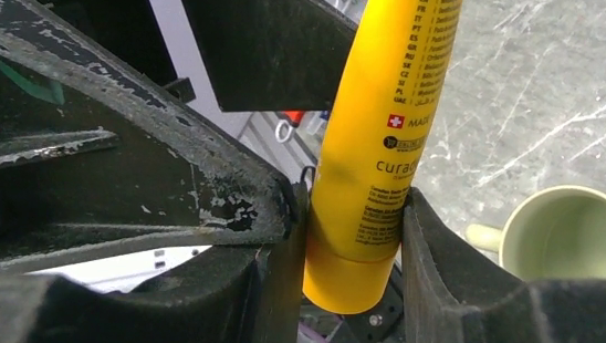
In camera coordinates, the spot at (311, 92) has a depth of 6.2 in.
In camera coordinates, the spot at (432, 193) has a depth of 19.1 in.
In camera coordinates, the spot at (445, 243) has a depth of 3.6 in.
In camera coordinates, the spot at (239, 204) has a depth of 3.7 in.
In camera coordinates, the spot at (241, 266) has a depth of 3.4 in.
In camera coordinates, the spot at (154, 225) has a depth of 4.2 in.
